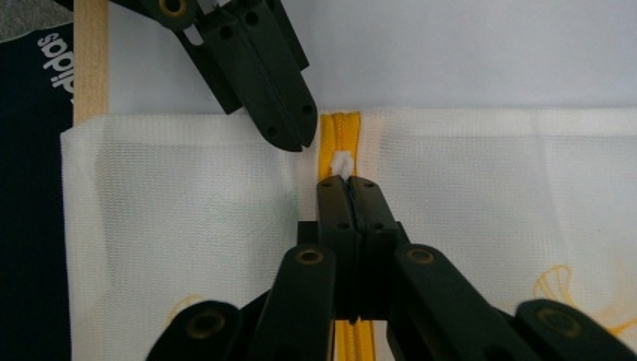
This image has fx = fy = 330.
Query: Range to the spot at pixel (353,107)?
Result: 0.117 metres.
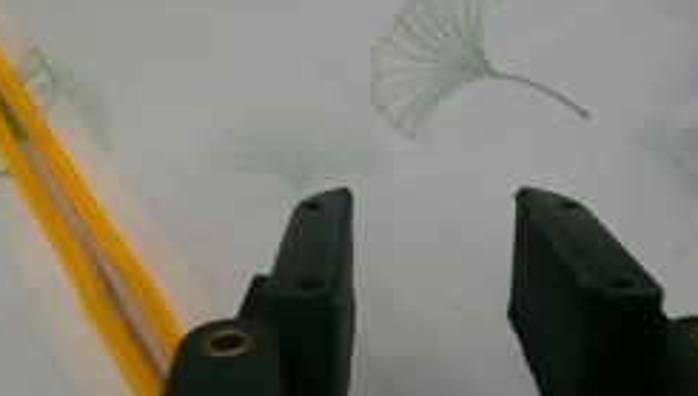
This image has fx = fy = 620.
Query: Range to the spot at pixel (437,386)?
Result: 0.143 metres.
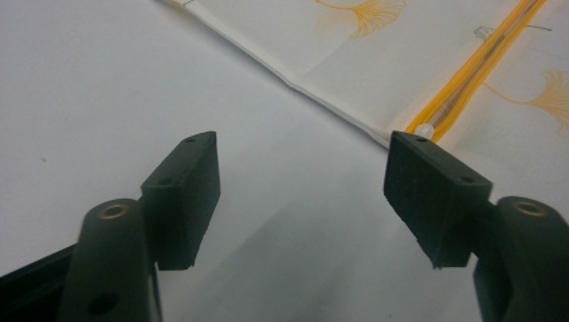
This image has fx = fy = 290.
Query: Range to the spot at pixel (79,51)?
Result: 0.202 metres.
